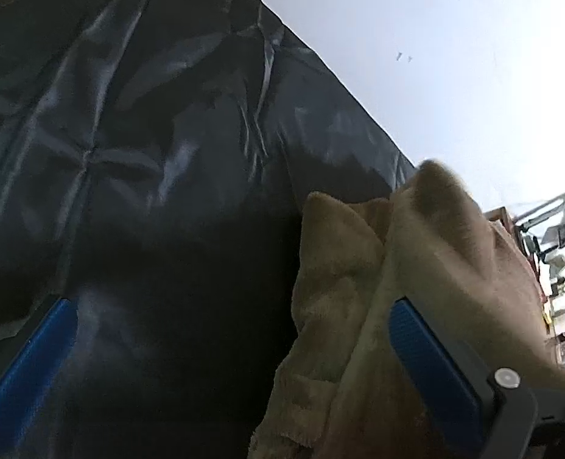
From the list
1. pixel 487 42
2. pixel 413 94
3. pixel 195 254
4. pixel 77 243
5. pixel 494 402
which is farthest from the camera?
pixel 413 94

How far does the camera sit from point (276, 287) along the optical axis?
19.8cm

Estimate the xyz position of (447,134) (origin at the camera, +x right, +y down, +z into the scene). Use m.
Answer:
(0.742, -0.396, 1.477)

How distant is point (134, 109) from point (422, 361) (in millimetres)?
170

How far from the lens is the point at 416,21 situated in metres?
1.177

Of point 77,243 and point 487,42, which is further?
point 487,42

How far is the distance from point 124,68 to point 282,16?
1.341 m

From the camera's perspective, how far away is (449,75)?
1.293 meters

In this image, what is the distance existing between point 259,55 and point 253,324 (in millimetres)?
206

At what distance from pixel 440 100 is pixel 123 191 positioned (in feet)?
4.982

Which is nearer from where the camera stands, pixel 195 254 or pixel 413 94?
pixel 195 254

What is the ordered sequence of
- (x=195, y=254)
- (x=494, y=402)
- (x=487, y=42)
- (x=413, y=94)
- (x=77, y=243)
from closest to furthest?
(x=494, y=402) → (x=77, y=243) → (x=195, y=254) → (x=487, y=42) → (x=413, y=94)

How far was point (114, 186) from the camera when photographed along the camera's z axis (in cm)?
14.9

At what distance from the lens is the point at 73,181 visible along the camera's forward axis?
0.444ft

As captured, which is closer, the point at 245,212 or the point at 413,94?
the point at 245,212

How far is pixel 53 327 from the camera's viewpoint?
86mm

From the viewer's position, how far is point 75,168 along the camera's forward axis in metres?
0.137

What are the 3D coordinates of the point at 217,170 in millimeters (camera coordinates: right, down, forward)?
(-36, -32, 198)

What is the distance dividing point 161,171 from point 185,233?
0.106 ft

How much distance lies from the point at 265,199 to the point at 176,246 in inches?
2.85

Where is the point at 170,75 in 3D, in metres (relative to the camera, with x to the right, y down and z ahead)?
(-0.065, -0.091, 0.198)

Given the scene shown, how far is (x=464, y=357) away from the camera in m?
0.078

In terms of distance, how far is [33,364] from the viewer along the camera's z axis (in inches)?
2.85
